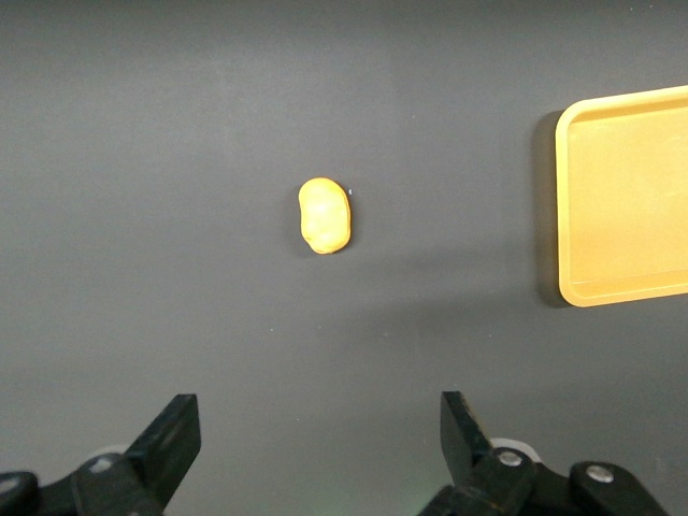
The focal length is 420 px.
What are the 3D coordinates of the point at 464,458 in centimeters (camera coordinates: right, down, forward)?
(3.4, 5.7, 12.0)

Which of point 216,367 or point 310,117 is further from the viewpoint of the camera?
point 216,367

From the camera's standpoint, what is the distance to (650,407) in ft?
2.049

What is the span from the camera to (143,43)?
1.637 ft

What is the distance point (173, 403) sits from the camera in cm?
14.2

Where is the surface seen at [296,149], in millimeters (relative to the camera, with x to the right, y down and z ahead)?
(-65, -144, 532)

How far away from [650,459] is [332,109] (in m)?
0.711

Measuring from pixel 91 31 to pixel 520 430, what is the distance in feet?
2.595

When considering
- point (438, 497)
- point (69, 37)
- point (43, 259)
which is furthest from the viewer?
point (43, 259)

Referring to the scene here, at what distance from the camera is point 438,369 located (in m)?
0.603

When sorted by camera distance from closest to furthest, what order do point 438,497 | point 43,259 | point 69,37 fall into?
point 438,497
point 69,37
point 43,259

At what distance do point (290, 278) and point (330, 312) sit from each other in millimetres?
72

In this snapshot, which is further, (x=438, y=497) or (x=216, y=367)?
(x=216, y=367)

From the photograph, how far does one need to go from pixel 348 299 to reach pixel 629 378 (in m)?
0.436

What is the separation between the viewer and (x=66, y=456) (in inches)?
24.50

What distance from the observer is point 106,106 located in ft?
1.687

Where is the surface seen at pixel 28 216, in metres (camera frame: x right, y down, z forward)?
(-0.418, -0.060, 0.542)

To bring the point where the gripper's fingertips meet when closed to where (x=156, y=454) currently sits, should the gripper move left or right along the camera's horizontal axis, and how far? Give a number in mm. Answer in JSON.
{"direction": "left", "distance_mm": 44}

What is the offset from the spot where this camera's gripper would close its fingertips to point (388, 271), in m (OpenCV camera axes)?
(0.067, -0.050, 0.406)

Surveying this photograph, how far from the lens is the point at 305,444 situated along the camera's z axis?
62.7cm

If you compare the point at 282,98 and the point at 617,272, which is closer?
the point at 282,98

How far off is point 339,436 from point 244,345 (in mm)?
200

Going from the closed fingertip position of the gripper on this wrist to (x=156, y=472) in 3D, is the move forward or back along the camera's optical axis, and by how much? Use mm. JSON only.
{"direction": "back", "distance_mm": 46}

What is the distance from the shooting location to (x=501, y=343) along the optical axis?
59.6 centimetres

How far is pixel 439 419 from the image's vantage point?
0.622 meters

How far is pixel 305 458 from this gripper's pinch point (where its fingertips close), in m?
0.527

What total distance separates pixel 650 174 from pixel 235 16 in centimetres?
56.4
